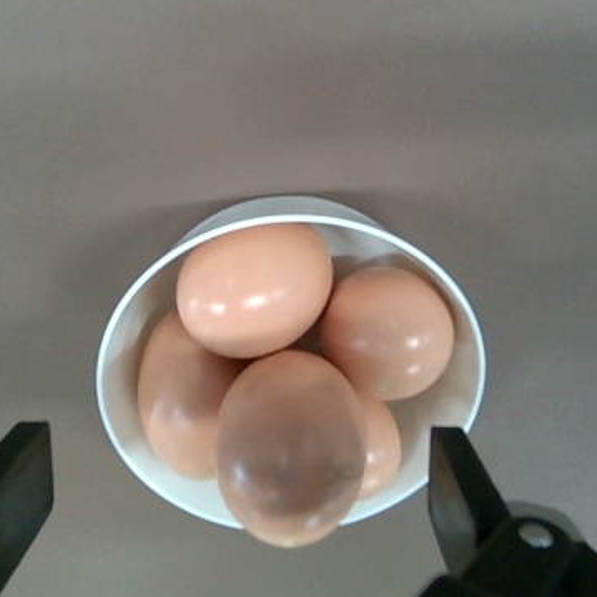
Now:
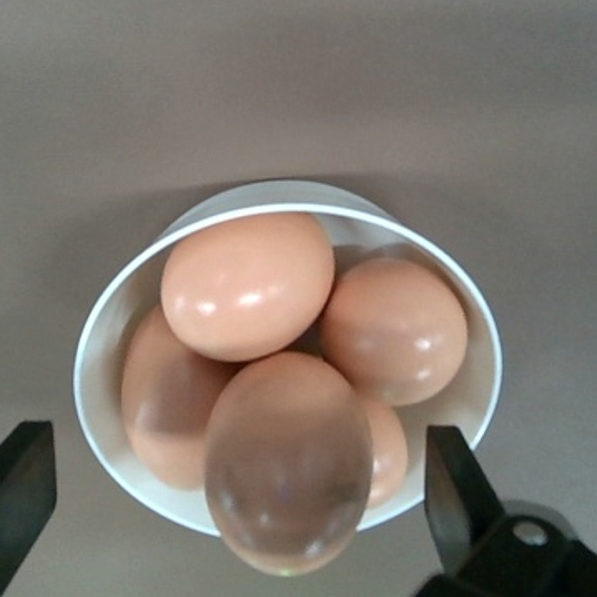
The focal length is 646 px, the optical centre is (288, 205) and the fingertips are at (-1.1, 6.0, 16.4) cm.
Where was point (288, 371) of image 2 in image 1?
[290, 367]
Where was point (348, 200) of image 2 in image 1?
[345, 213]
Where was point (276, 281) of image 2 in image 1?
[280, 285]
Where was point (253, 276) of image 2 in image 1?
[259, 281]
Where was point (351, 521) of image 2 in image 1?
[347, 500]
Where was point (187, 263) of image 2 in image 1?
[199, 269]
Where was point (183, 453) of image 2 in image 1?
[196, 445]
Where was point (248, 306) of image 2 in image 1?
[255, 308]
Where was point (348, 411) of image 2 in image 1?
[344, 403]
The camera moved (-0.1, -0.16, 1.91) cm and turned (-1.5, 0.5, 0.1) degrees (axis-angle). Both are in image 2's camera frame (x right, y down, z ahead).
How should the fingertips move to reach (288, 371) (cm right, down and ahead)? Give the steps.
In image 1: (290, 367)
Lens distortion: small
With the camera's turn undone = (290, 367) rotated by (1.5, -0.5, -0.1) degrees = (285, 349)
Disparity in y = 349 - 371 = -22 px
Pixels from centre = 349 - 205 = 144 px
Depth = (focal length × move down - pixels from centre × move ahead) / disparity = (646 × (-0.16) - 144 × 1.91) / (-22) = (-103.36 - 275.04) / (-22) = -378.4 / (-22) = 17.2 cm
Right of the camera = (x - centre x) × depth / focal length = (288 - 288) × 17.2 / 646 = 0.0 cm
Down from the camera = (y - centre y) × depth / focal length = (371 - 205) × 17.2 / 646 = 4.4 cm
Offset = (right, down, depth) - fingertips = (0.0, 4.4, 17.2) - (-1.1, 6.0, 16.4) = (1.1, -1.6, 0.8) cm
Would closing now pinch that exact spot? maybe
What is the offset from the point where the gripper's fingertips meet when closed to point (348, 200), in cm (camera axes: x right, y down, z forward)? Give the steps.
In image 1: (345, 213)
Lens distortion: small
With the camera's turn undone = (345, 213) rotated by (1.5, -0.5, -0.1) degrees = (339, 196)
Disparity in x = 339 - 348 = -9 px, too small to triangulate
Estimated depth ≈ 18.2 cm
Right of the camera = (x - centre x) × depth / focal length = (348 - 288) × 18.2 / 646 = 1.7 cm
Down from the camera = (y - centre y) × depth / focal length = (200 - 205) × 18.2 / 646 = -0.1 cm
Offset = (right, down, depth) - fingertips = (1.7, -0.1, 18.2) - (-1.1, 6.0, 16.4) = (2.8, -6.1, 1.8) cm
Would closing now pinch that exact spot? no
